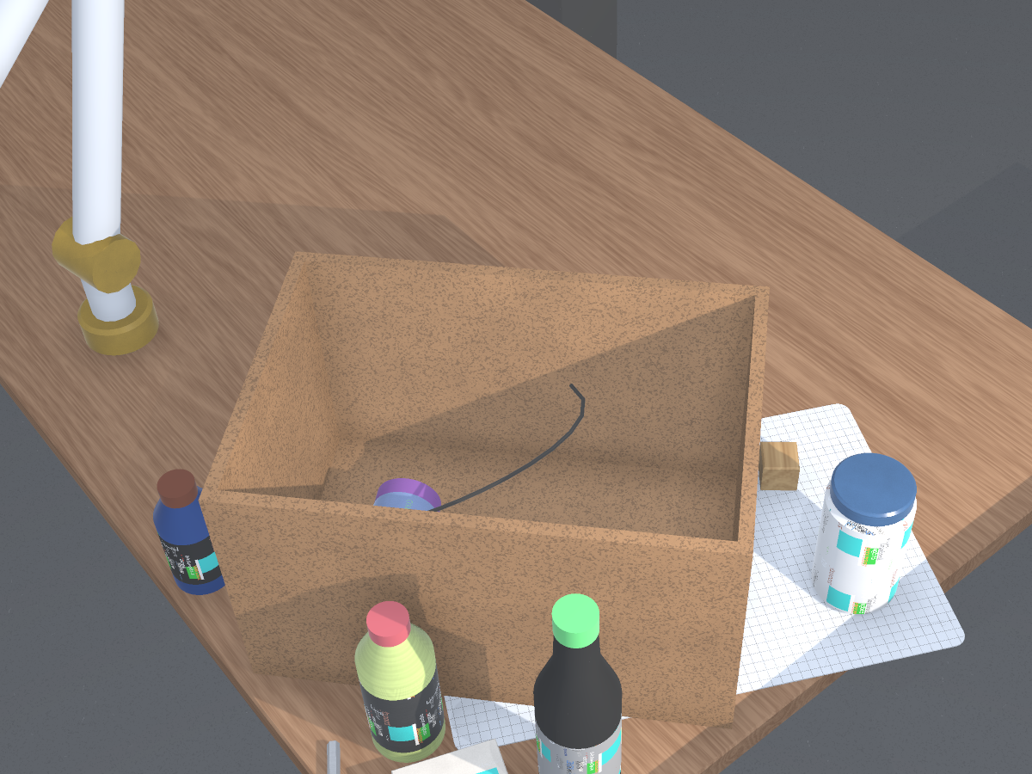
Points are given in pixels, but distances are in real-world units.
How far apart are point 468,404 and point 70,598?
0.950 meters

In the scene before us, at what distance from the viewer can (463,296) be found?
1185 millimetres

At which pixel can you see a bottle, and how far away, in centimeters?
[577, 697], 96.3 centimeters

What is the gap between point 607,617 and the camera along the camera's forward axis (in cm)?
104.2

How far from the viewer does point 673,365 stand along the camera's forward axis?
3.951ft

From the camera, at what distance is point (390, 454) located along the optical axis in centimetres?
132.7

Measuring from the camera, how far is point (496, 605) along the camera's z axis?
41.48 inches

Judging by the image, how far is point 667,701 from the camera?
1.111 m

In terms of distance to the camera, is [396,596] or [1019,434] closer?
[396,596]

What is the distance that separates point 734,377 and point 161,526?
0.478m

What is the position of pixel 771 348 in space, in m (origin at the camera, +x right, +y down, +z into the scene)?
(0.244, -0.036, 1.403)

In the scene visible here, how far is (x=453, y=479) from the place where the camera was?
1.303m

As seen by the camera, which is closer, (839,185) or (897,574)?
(897,574)

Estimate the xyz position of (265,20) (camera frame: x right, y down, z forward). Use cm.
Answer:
(-31.2, -45.6, 183.2)

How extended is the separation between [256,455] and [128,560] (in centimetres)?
101.0

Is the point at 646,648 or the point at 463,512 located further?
the point at 463,512

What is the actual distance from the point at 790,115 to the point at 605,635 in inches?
70.43

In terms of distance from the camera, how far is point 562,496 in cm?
128.5
